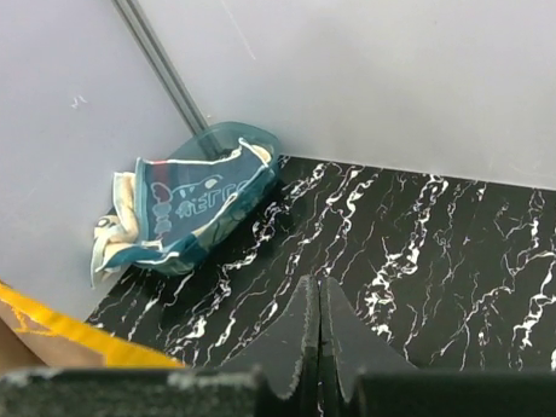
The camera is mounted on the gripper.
[INFO] pixel x=11, y=17 camera distance: 0.763 metres
[INFO] camera depth of pixel x=493, y=354: 0.581 metres
[INFO] depth of pixel x=540, y=138: 0.666 metres
